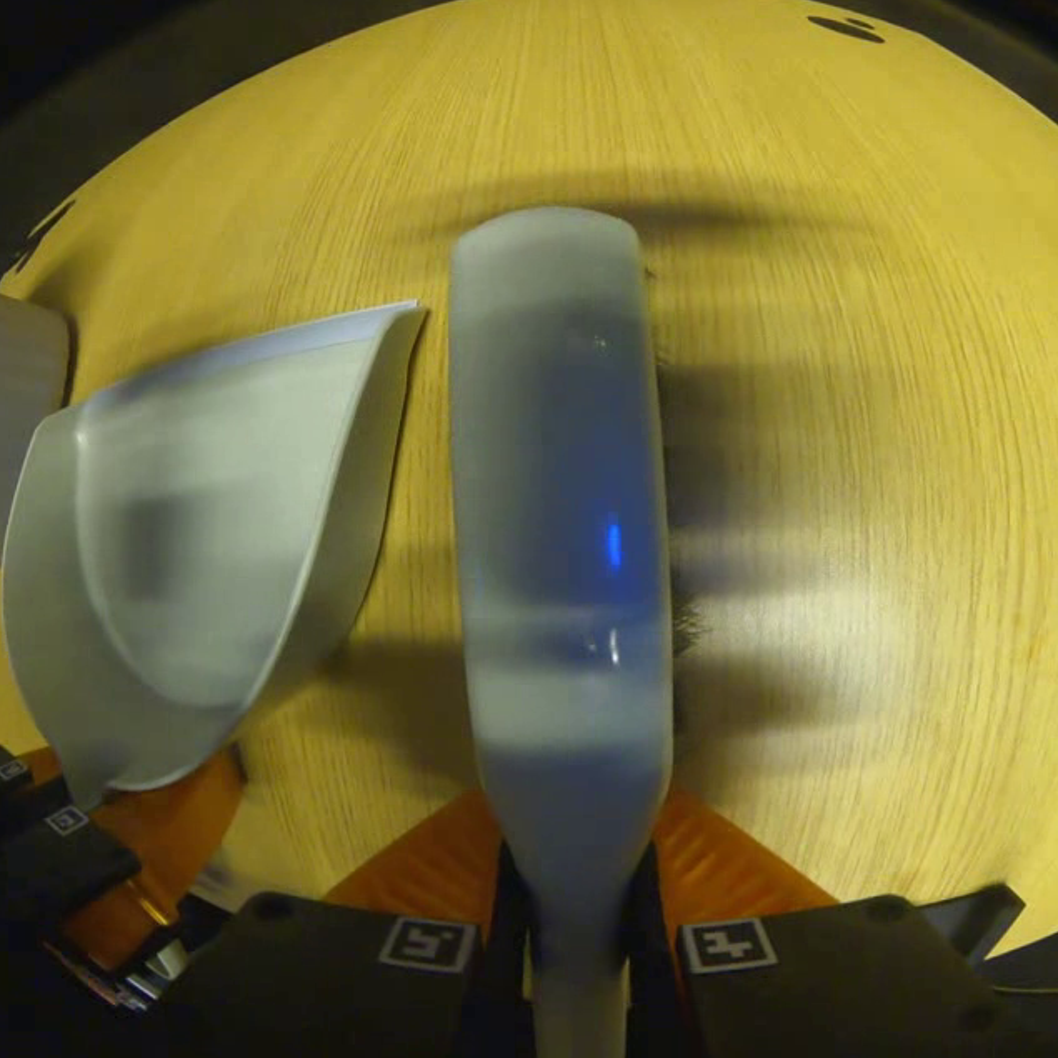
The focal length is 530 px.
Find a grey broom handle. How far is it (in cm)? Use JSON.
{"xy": [560, 515], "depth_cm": 7.8}
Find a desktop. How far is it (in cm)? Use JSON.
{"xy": [968, 382], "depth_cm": 10.7}
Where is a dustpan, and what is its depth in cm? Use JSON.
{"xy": [200, 547], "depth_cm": 14.5}
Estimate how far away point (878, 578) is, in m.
0.117
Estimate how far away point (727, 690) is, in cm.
12.7
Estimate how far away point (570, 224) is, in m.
0.075
